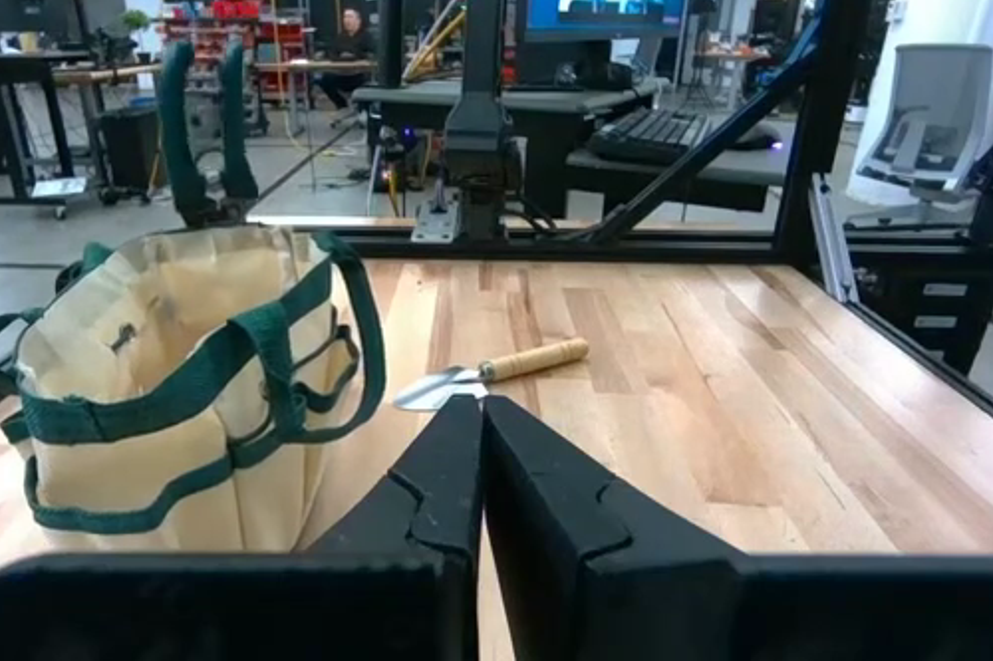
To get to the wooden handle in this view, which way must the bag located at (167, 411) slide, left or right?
right
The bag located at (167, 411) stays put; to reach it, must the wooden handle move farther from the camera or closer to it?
closer
